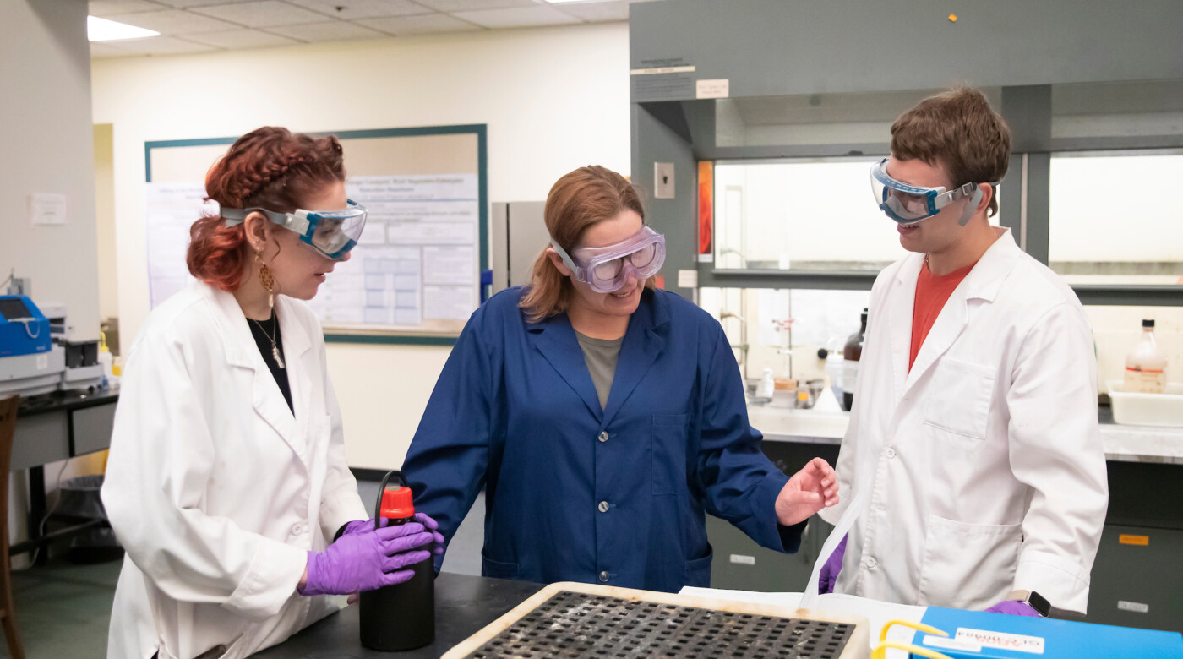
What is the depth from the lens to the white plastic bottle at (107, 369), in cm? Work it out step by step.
Opposite edges: (103, 350), (114, 388)
Physical size across the view ≈ 19.0 cm
Size in the image = √((114 - 103)² + (388 - 350)²) = 40 px
Focal length ≈ 890 px
Distance = focal length · physical size / size in the image = 890 · 19.0 / 40 = 422.8 cm
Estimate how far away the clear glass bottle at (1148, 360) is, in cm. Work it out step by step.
Opposite edges: (1149, 319), (1145, 393)
Physical size across the view ≈ 24.6 cm
Size in the image = √((1149 - 1145)² + (393 - 319)²) = 74 px
Distance = focal length · physical size / size in the image = 890 · 24.6 / 74 = 295.9 cm
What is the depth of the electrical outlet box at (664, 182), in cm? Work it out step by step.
Opposite edges: (664, 162), (664, 198)
Physical size across the view ≈ 12.7 cm
Size in the image = 198 - 162 = 36 px
Distance = focal length · physical size / size in the image = 890 · 12.7 / 36 = 314.0 cm
